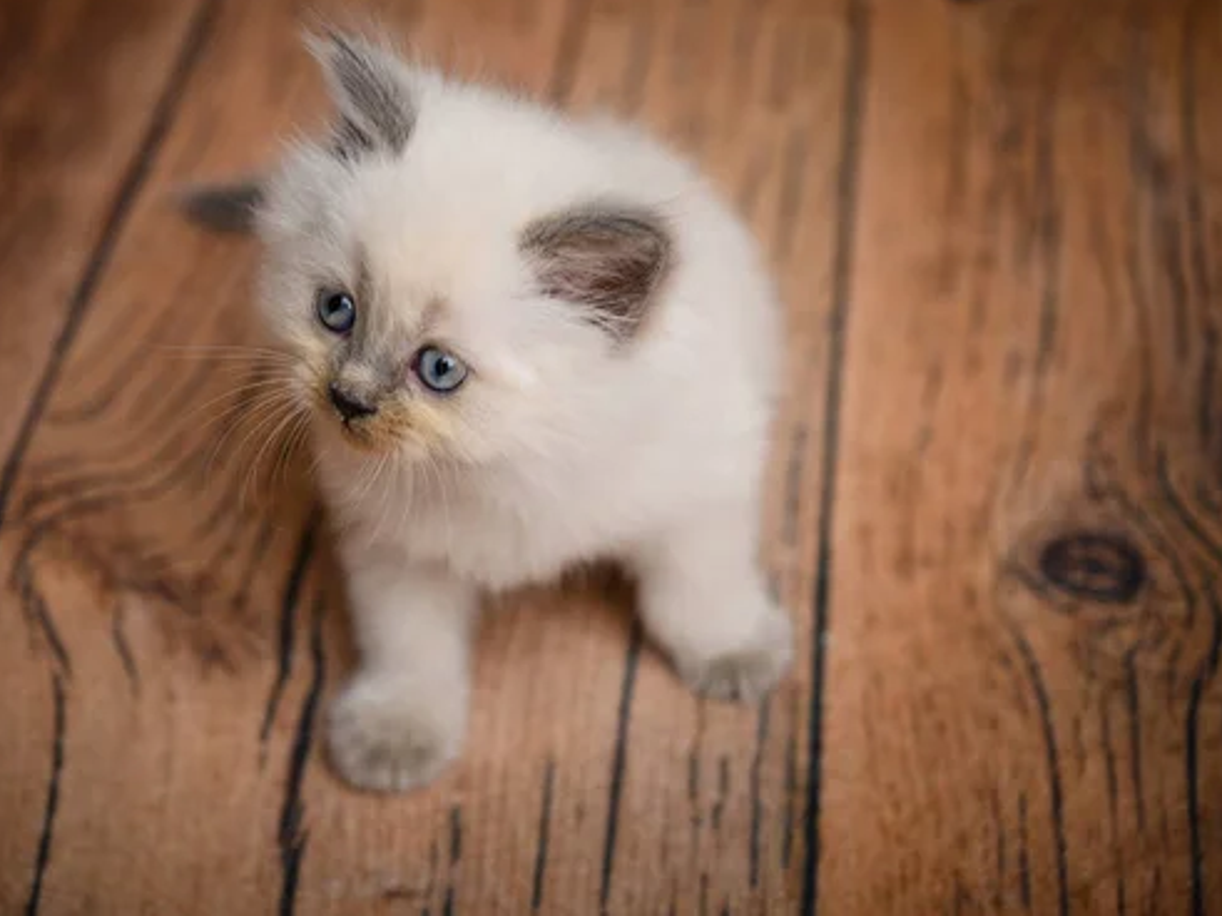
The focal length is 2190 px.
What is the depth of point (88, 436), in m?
0.540
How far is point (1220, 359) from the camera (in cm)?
54.1
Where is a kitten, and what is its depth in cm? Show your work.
Location: (511, 384)
Opposite edges: (384, 48), (698, 690)
Span in pixels = sqrt((698 - 384)**2 + (690 - 48)**2) = 715 px
Physical span ~ 14.0 cm
Distance from the camera = focal length * physical span / span in pixels = 2190 * 14.0 / 715 = 42.9 cm
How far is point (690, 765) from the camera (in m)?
0.478
